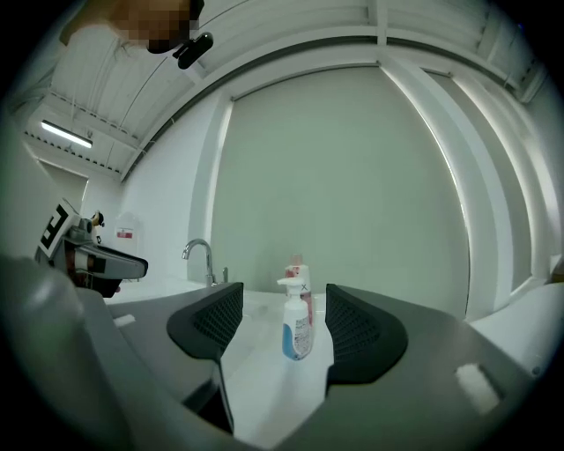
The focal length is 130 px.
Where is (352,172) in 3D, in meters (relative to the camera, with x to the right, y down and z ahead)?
(0.351, -0.234, 0.593)

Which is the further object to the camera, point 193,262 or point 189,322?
point 193,262

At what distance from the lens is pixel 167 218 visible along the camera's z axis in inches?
31.08

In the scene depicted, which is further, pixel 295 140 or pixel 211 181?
pixel 211 181

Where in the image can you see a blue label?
(289,341)

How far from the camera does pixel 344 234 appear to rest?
0.554m

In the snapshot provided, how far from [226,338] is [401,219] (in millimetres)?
706

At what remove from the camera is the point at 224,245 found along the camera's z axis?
75.6 cm

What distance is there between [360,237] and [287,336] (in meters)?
0.487

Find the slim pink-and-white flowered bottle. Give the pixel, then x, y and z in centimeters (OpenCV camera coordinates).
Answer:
(296, 267), at (3.8, 12.5, 33.5)

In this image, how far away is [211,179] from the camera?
0.886 m

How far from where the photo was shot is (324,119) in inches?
27.99

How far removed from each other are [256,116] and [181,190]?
0.822 m

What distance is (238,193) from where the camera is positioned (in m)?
0.801

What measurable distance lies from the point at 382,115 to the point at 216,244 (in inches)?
52.29

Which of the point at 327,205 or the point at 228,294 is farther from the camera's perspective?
the point at 327,205

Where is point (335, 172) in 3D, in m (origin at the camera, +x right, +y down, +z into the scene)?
(0.269, -0.239, 0.624)

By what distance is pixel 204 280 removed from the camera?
0.716m

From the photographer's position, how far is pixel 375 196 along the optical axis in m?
0.536
